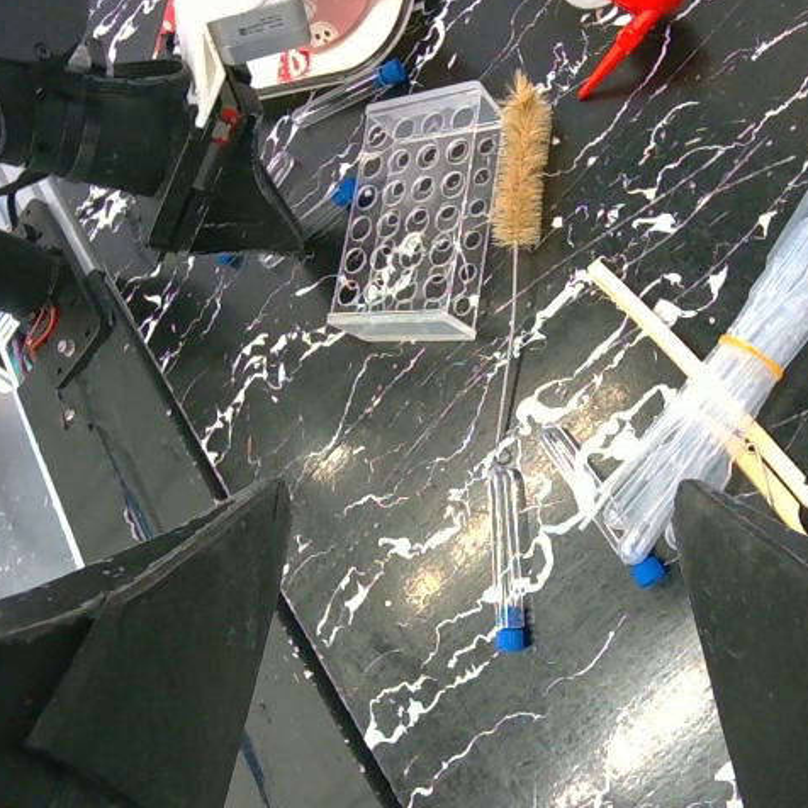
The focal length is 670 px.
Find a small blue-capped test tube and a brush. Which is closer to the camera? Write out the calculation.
Small blue-capped test tube: pixel (375, 82), depth ≈ 42.4 cm
Brush: pixel (527, 112), depth ≈ 34.8 cm
Depths: 34.8 < 42.4
Closer: brush
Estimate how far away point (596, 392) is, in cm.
31.7
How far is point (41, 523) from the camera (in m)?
0.496
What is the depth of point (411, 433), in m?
0.362
